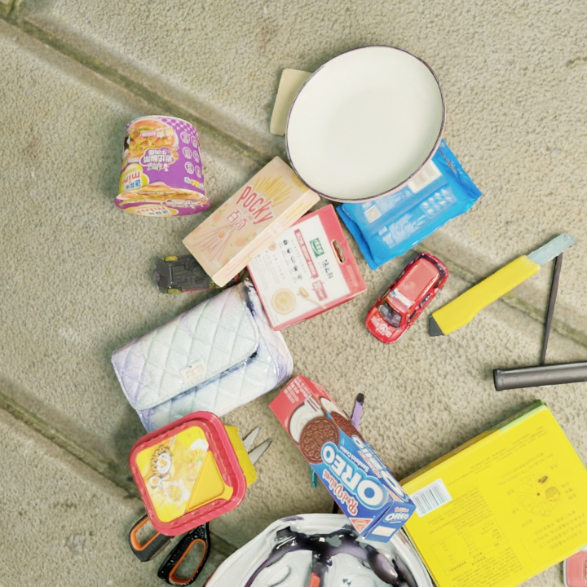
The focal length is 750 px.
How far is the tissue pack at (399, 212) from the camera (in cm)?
87.7
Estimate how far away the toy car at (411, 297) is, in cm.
88.2
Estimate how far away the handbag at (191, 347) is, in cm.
90.5
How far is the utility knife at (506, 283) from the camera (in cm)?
87.3
